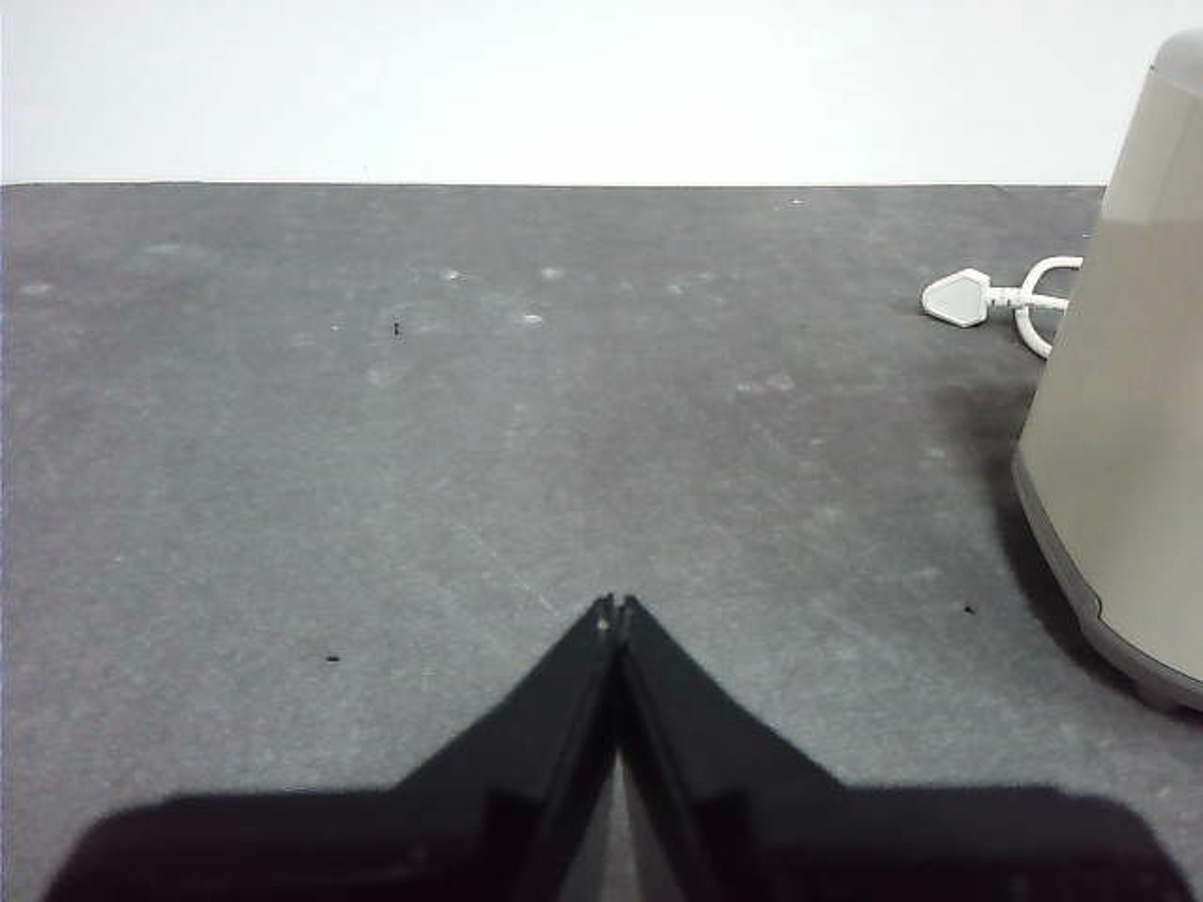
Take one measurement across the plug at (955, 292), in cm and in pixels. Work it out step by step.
Real span: about 3.0 cm
Edge pixels: (955, 273), (955, 324)
Span in the image = 324 - 273 = 51 px
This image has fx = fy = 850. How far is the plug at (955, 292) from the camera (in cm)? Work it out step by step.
Distance from the camera = focal length * real span / span in the image = 850 * 3.0 / 51 = 50.0 cm
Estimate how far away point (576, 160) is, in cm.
72.1
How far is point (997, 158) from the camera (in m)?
0.76
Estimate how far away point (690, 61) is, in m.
0.69
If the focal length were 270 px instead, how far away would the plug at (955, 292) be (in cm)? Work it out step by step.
Distance from the camera = focal length * real span / span in the image = 270 * 3.0 / 51 = 15.9 cm
